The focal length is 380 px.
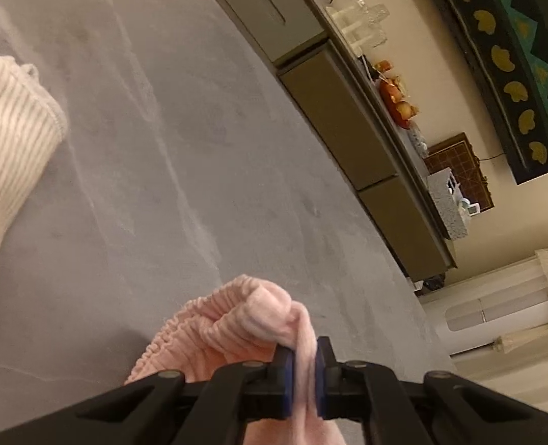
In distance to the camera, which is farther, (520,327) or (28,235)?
(520,327)

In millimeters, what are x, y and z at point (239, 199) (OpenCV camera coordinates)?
(-28, -18, 308)

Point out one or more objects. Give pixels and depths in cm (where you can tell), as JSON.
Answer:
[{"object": "grey table", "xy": [138, 129], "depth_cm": 24.2}, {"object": "low cabinet", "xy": [352, 134], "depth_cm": 135.3}, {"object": "pink garment", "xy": [245, 317]}]

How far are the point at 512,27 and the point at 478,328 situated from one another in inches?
56.57

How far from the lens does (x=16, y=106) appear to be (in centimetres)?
13.1

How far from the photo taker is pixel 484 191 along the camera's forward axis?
5.481 feet

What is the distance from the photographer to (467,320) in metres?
1.698

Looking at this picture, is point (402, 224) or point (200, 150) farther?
point (402, 224)

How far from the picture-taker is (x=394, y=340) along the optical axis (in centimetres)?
47.8

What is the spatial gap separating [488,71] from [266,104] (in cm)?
135.8

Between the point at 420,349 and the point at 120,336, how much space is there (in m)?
0.521

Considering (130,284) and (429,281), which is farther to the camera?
(429,281)

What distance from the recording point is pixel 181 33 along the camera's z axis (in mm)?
334

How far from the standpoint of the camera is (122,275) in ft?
0.627

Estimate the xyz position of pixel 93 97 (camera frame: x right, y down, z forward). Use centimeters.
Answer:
(-11.7, -8.3, 21.7)

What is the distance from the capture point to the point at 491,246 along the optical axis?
6.002 ft

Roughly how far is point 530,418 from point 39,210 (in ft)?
0.672

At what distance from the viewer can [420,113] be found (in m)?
1.600
